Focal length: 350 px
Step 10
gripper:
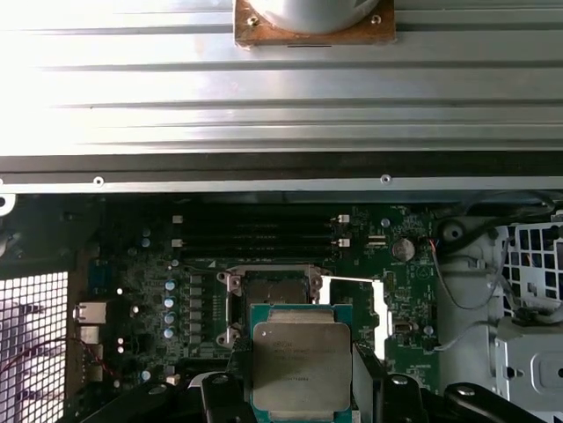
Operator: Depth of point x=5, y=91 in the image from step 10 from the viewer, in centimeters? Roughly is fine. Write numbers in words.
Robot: thirty-five centimetres
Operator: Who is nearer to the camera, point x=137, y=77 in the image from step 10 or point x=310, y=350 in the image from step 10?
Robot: point x=310, y=350 in the image from step 10
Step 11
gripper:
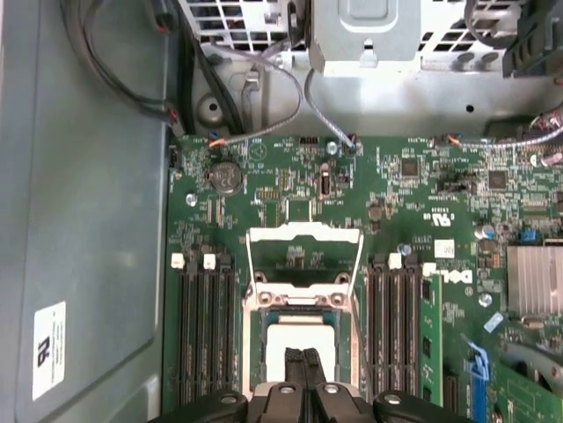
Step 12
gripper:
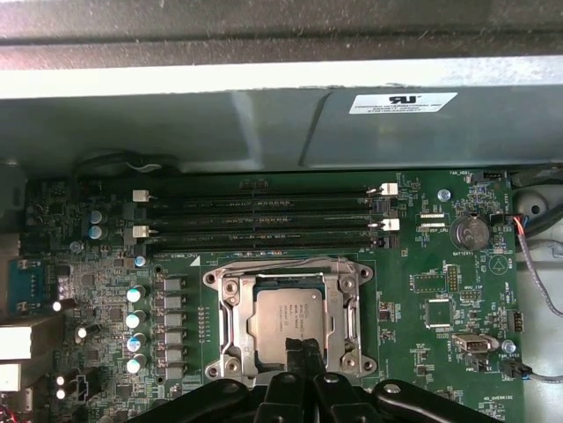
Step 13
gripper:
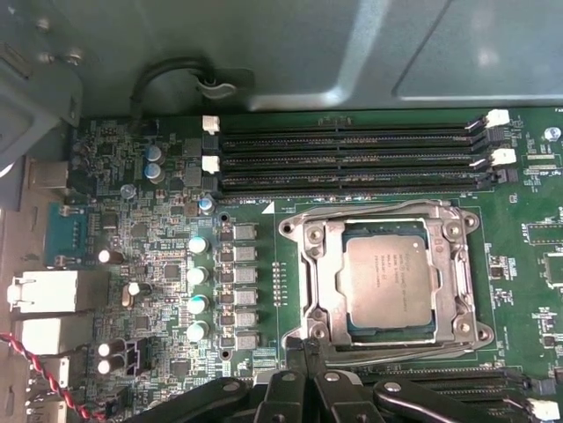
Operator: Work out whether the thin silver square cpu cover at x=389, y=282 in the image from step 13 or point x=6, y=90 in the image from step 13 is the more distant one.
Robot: the thin silver square cpu cover at x=389, y=282 in the image from step 13
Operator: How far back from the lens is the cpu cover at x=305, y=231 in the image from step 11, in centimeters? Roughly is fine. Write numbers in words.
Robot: twenty-three centimetres
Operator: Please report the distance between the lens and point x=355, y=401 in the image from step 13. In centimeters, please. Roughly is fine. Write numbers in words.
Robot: nine centimetres
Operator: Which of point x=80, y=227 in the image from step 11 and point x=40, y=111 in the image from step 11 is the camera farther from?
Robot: point x=80, y=227 in the image from step 11
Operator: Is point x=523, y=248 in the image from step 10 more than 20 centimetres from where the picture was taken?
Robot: yes
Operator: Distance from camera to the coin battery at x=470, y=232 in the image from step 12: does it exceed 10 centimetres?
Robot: yes
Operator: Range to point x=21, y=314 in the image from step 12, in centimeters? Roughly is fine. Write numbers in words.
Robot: twenty centimetres
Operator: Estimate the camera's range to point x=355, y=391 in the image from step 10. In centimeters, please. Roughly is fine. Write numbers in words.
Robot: fourteen centimetres
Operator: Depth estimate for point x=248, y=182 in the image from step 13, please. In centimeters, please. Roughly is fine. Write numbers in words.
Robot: eighteen centimetres
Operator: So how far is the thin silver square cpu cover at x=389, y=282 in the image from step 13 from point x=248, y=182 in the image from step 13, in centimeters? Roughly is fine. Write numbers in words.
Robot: nine centimetres
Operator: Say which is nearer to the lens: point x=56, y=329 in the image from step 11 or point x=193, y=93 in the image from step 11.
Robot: point x=56, y=329 in the image from step 11
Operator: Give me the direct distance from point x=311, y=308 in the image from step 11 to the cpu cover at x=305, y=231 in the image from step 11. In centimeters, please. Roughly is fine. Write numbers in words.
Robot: five centimetres
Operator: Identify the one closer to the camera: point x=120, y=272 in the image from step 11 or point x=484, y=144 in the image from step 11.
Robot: point x=120, y=272 in the image from step 11
